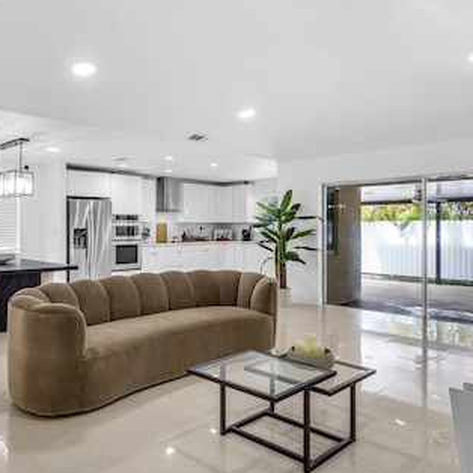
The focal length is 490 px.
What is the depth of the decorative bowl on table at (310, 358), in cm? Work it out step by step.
Edges: (285, 355), (335, 360)
Physical span ≈ 29.4 cm
Apparent span = √((335 − 285)² + (360 − 355)²) = 50 px
Distance = focal length × physical span ÷ apparent span = 490 × 29.4 ÷ 50 = 288.1 cm
